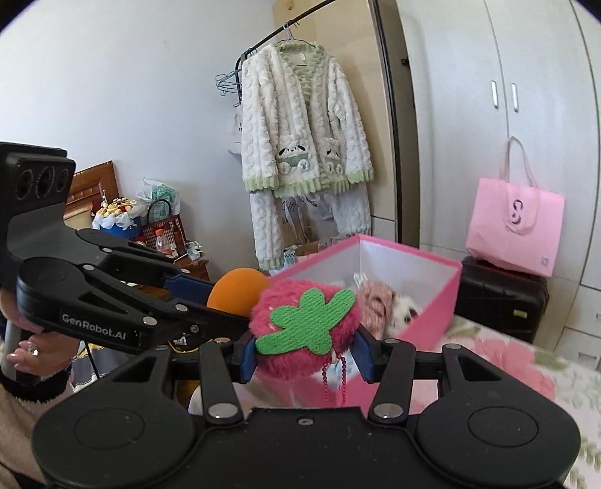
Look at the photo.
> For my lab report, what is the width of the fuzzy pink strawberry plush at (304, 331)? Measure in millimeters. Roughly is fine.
Approximately 52 millimetres.
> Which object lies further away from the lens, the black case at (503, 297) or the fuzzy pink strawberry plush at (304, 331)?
The black case.
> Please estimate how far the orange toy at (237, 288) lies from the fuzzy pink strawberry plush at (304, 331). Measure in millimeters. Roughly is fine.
Approximately 69 millimetres.
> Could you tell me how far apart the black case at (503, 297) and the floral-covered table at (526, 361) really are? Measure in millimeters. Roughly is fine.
Approximately 472 millimetres.
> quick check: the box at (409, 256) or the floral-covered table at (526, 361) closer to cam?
The floral-covered table.
